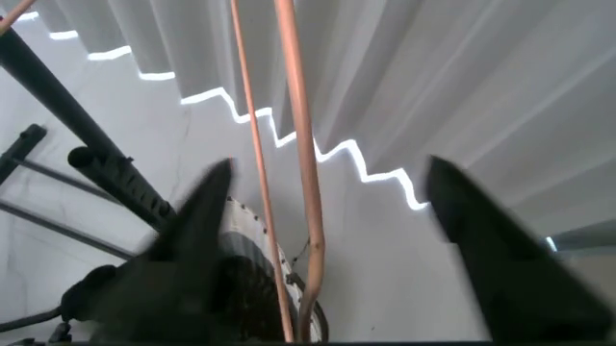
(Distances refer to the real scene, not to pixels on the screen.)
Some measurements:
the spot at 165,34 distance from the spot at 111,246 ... 692 mm
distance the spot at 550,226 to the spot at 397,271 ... 525 mm
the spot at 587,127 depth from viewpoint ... 691 mm
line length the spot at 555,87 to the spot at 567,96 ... 34 mm
